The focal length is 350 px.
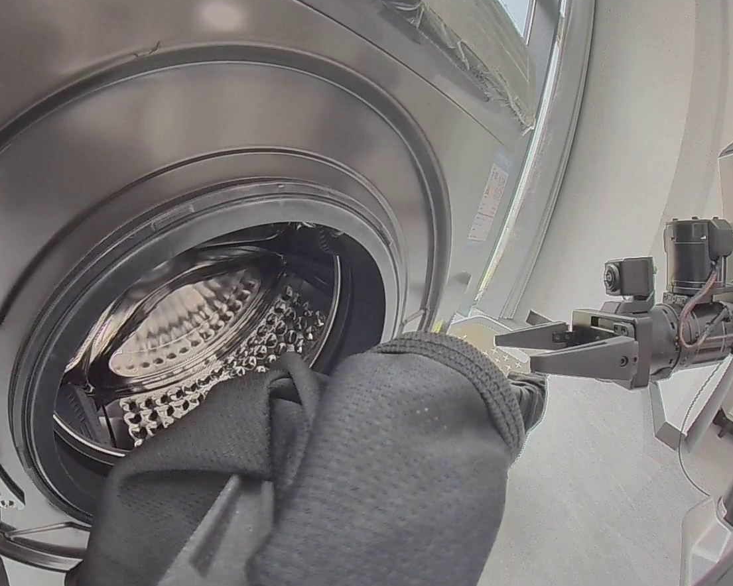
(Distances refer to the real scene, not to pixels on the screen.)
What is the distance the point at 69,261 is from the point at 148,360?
43.7 cm

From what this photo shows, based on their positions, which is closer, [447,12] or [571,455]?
[447,12]

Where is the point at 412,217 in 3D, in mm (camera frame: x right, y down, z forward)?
(39, -61, 284)

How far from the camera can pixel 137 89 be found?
0.322 feet

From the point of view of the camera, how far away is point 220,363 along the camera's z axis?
1.817 ft

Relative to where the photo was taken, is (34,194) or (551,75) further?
(551,75)

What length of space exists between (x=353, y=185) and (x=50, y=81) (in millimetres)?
177

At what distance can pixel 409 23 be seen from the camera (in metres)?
0.171

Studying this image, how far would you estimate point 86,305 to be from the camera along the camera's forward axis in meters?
0.120

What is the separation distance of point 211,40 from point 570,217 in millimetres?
2466

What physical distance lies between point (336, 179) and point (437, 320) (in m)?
0.248

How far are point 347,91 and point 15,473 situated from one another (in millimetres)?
297

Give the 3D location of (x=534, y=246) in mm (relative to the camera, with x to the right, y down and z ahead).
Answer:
(1081, -279, 2151)

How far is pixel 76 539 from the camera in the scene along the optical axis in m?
0.175

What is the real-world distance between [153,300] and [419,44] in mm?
452

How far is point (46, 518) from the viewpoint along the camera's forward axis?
5.78 inches

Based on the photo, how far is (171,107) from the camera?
0.113m

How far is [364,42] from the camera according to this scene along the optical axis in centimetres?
15.9

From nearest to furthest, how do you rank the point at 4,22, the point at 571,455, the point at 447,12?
the point at 4,22 < the point at 447,12 < the point at 571,455

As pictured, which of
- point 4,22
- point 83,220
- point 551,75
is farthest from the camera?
point 551,75

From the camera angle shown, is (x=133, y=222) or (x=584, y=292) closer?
(x=133, y=222)

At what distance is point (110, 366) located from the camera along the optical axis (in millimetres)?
423

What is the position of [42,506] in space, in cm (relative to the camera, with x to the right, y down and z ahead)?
(-20.0, 15.0, 14.1)
